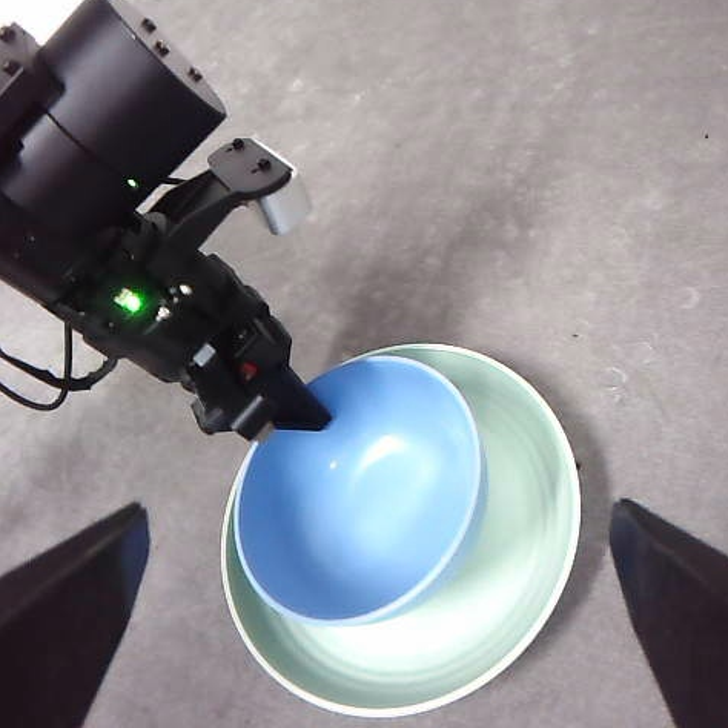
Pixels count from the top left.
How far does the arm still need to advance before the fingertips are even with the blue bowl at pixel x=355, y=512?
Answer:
0.220m
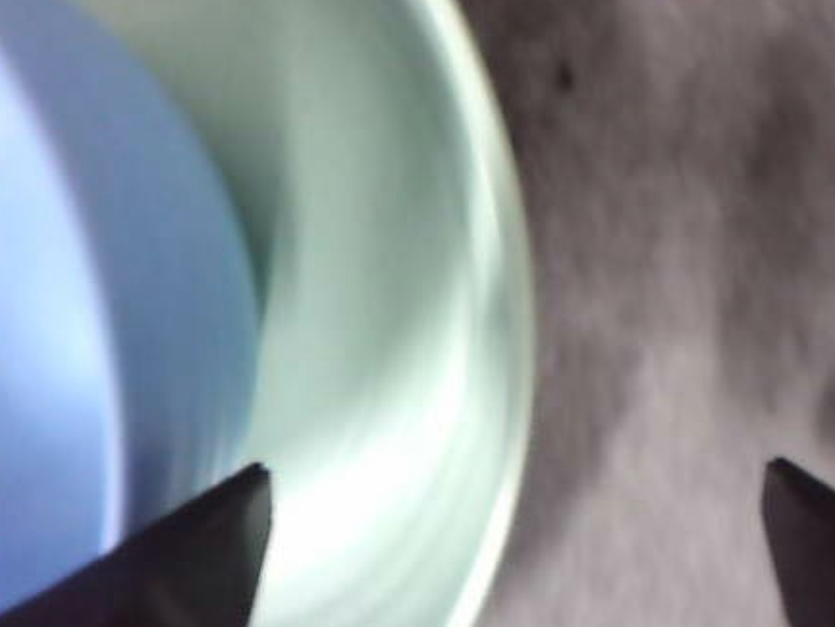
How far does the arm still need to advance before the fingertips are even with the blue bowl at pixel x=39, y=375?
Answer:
0.050m
